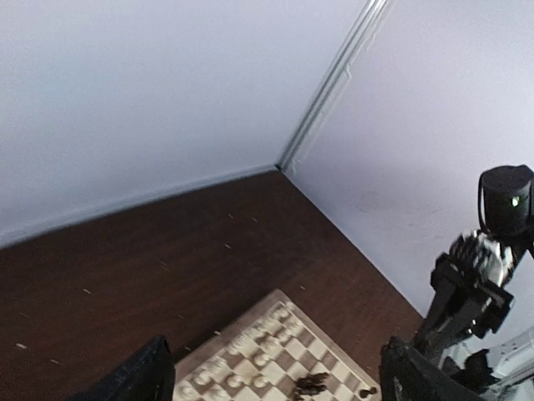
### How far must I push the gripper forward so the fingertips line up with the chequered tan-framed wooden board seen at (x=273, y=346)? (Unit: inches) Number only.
8.6

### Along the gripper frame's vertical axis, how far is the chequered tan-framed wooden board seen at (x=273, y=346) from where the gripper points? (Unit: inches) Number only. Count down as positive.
10.8

